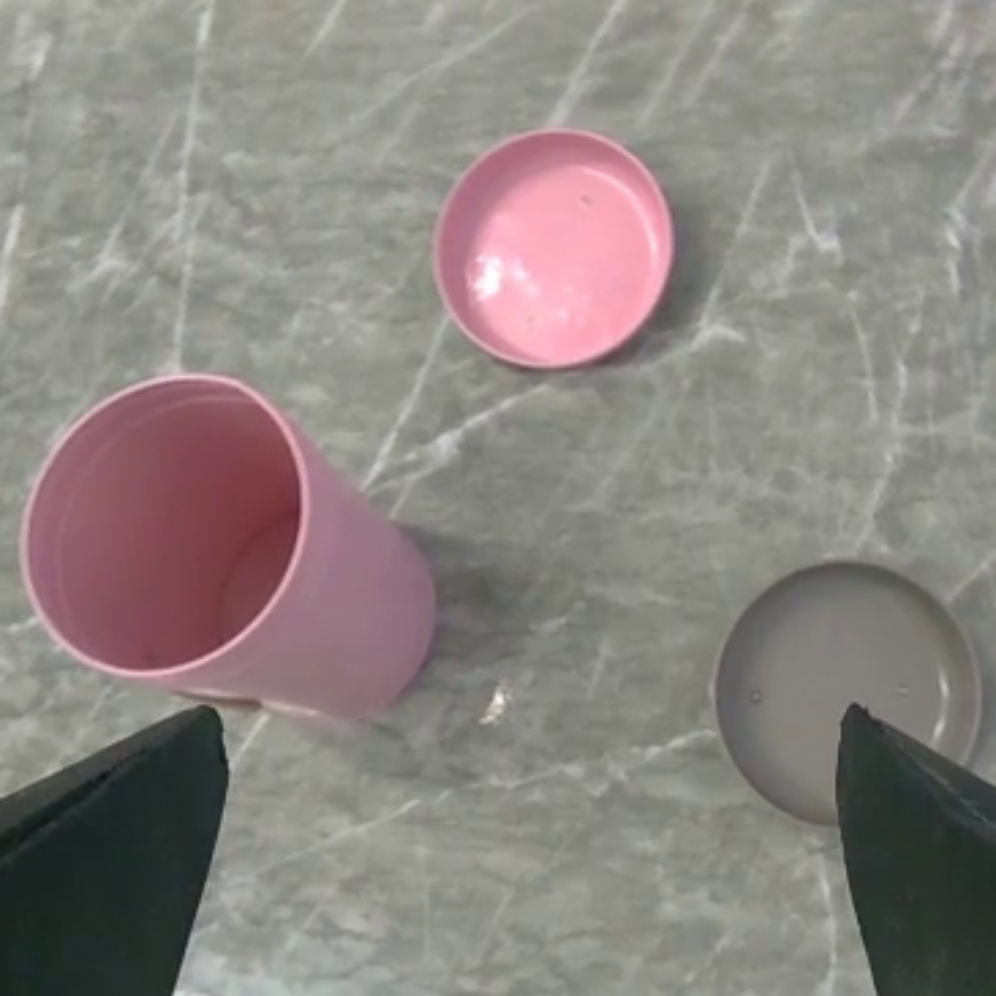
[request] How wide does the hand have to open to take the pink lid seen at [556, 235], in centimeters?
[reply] Approximately 11.1 centimeters
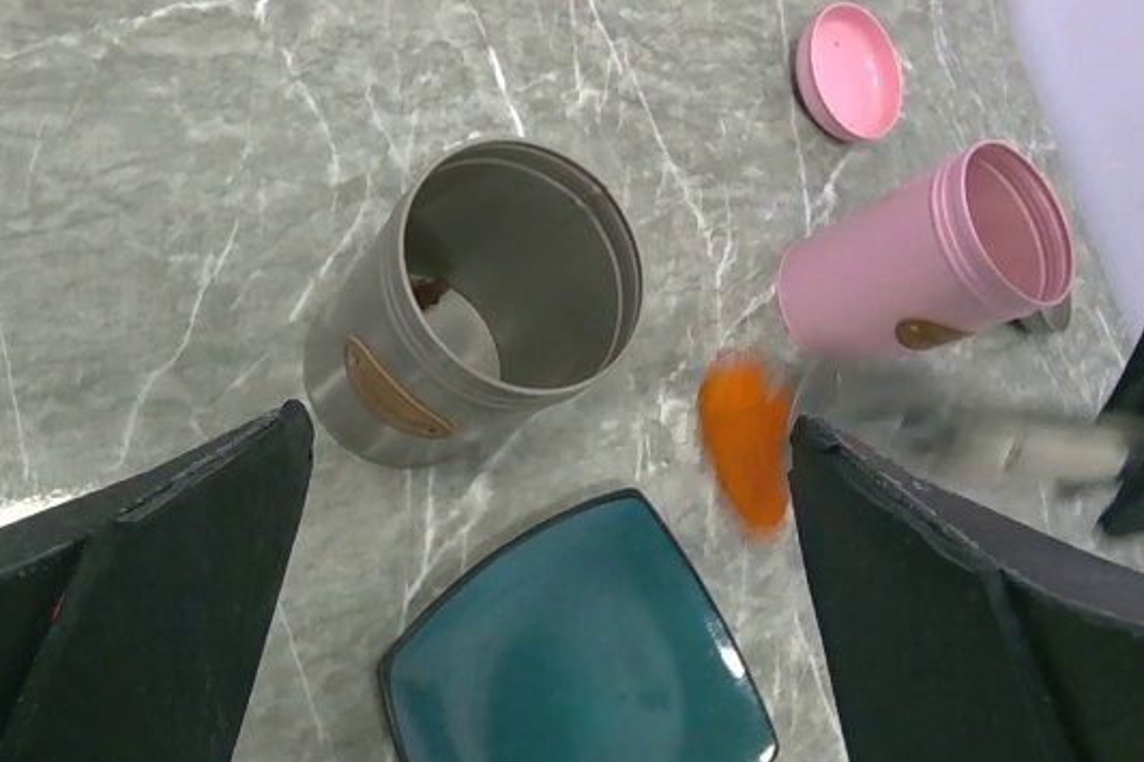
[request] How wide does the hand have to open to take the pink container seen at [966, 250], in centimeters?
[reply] Approximately 9.8 centimeters
